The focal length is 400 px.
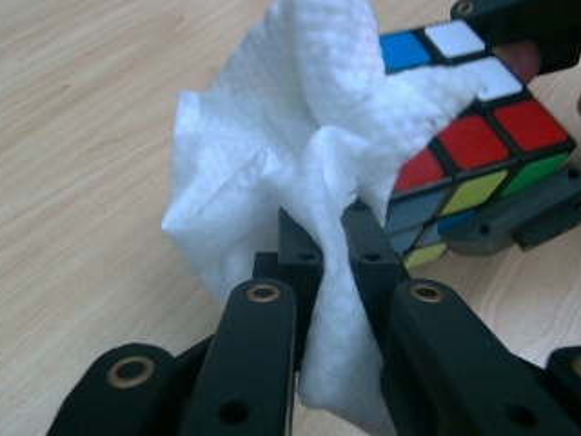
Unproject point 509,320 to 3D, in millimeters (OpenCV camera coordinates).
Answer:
(96, 45, 173)

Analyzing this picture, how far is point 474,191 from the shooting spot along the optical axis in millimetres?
103

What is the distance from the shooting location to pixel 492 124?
0.103 metres

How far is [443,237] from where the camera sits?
120 mm

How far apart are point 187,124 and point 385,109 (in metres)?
0.064

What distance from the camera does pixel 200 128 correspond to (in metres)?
0.124

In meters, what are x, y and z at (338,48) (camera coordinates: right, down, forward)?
(0.010, -0.037, 0.086)

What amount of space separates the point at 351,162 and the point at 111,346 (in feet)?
0.434

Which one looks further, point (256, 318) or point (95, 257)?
point (95, 257)

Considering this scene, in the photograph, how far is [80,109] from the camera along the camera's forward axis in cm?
23.8

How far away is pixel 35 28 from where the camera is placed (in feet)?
0.926

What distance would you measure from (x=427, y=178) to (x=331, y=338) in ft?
0.151

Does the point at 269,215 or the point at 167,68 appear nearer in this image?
the point at 269,215

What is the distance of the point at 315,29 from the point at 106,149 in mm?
174

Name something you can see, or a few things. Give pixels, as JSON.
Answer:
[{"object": "crumpled white tissue", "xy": [300, 146]}]

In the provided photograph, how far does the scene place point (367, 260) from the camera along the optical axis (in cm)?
7.8

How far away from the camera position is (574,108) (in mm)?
246

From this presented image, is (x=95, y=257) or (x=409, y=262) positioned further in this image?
(x=95, y=257)
